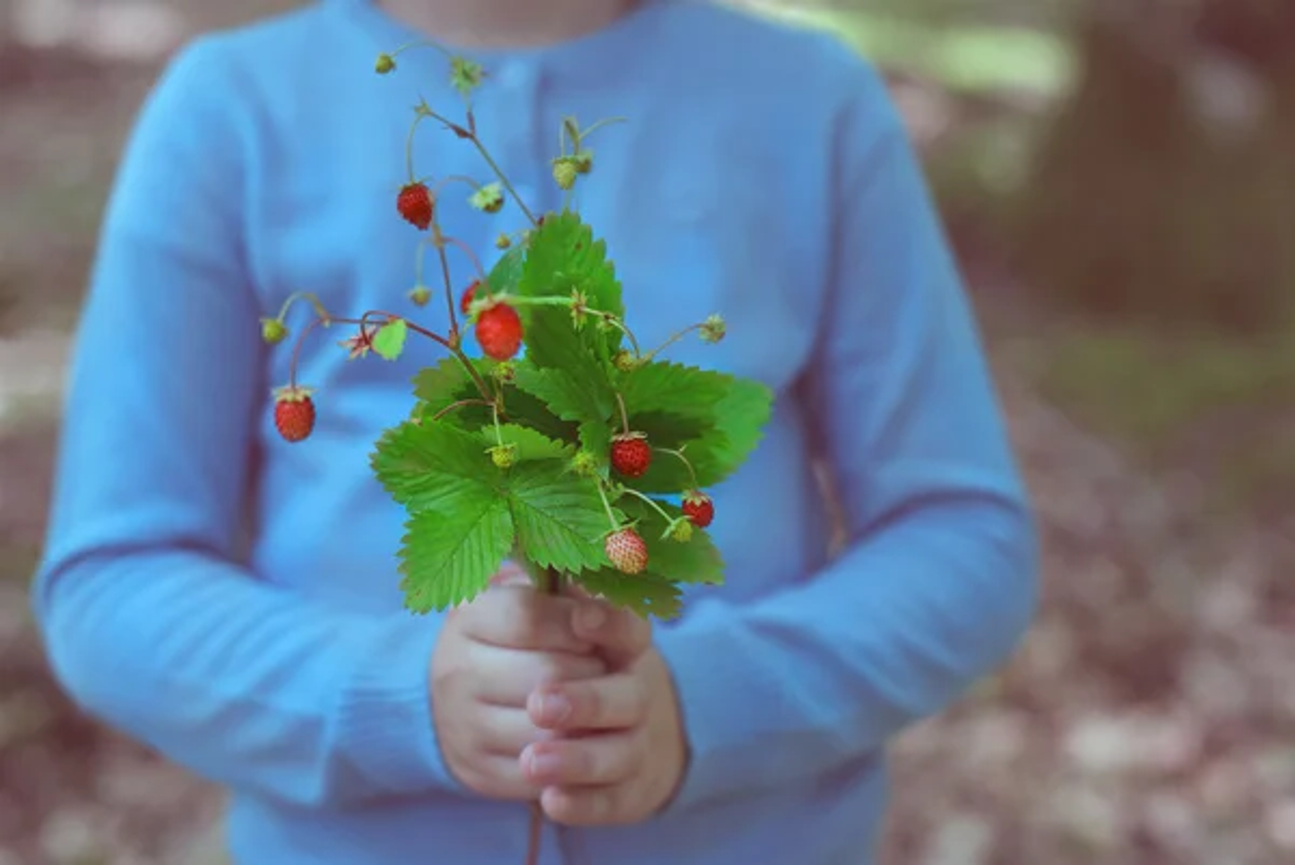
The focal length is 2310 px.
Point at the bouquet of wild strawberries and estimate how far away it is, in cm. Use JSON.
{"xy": [542, 413], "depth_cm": 69.7}
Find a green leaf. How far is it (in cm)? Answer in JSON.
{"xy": [557, 279], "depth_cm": 68.7}
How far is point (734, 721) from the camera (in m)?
0.901
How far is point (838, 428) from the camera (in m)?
1.019
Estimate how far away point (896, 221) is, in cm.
100.4
